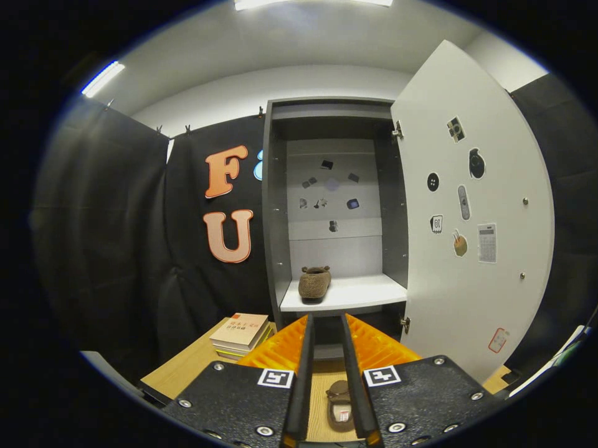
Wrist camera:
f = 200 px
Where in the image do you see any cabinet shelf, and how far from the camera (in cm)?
367,291, 52.3 cm
